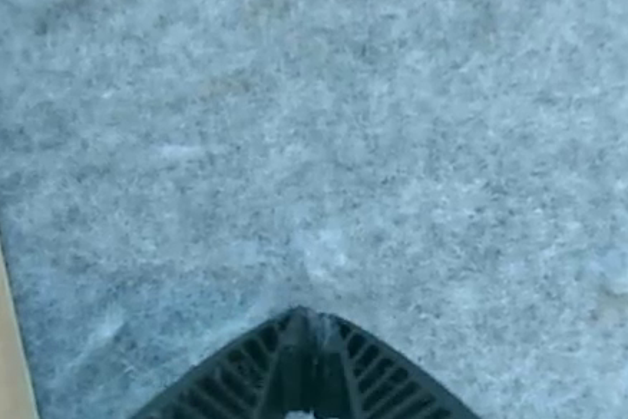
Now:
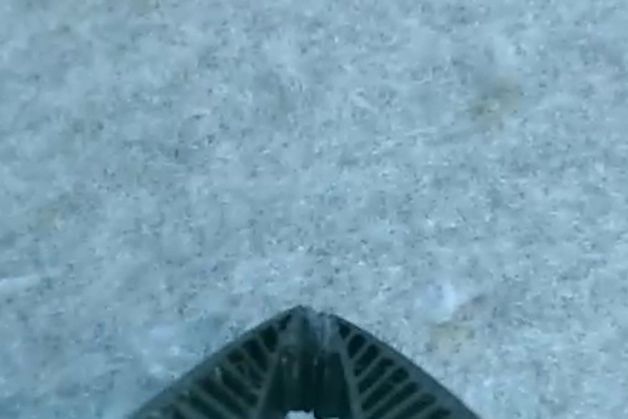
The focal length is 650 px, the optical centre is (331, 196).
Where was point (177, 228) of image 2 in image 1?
[351, 132]
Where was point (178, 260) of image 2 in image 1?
[347, 165]
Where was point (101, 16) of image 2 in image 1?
out of view
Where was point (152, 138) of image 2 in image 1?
[341, 30]
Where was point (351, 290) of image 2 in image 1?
[522, 237]
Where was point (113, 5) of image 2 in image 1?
out of view
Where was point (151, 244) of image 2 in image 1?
[322, 142]
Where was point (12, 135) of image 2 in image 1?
out of view
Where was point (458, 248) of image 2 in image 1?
out of view
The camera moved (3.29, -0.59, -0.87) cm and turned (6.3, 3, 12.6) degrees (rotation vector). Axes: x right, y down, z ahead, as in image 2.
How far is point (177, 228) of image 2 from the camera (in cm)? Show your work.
In image 1: (351, 132)
Lens distortion: small
Without the rotation = (351, 132) rotated by (-6.3, -3, -12.6) degrees = (311, 204)
Shift in x = 311 - 177 = 134 px
Pixels from centre = 311 - 331 = -20 px
Depth = (focal length * move right - pixels from centre * move ahead) / shift = (650 * 3.29 - (-20) * (-0.87)) / 134 = (2138.5 - 17.4) / 134 = 2121.1 / 134 = 15.8 cm
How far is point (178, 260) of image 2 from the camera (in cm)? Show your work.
In image 1: (347, 165)
Lens distortion: small
Without the rotation = (347, 165) rotated by (-6.3, -3, -12.6) degrees = (314, 237)
Shift in x = 314 - 178 = 136 px
Pixels from centre = 314 - 331 = -17 px
Depth = (focal length * move right - pixels from centre * move ahead) / shift = (650 * 3.29 - (-17) * (-0.87)) / 136 = (2138.5 - 14.79) / 136 = 2123.71 / 136 = 15.6 cm
